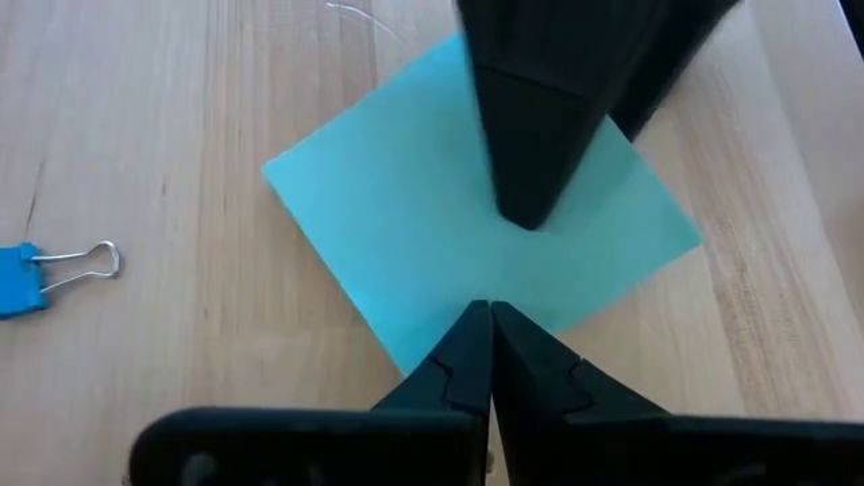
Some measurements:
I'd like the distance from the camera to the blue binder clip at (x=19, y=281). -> 8.5 centimetres
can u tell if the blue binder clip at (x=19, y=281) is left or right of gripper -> left
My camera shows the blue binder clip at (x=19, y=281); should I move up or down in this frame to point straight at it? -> up
